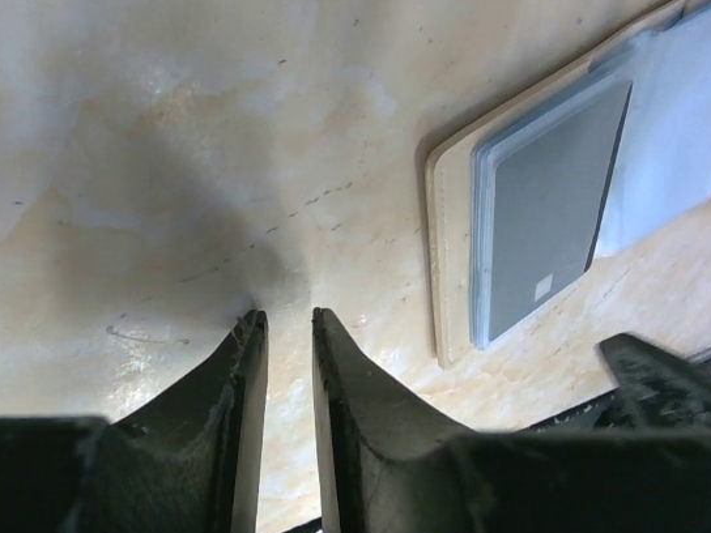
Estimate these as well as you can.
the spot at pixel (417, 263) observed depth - 18 centimetres
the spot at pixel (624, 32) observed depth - 17 centimetres
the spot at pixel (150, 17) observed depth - 9 centimetres
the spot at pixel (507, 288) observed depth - 20 centimetres
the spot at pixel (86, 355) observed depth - 12 centimetres
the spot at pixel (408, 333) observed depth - 20 centimetres
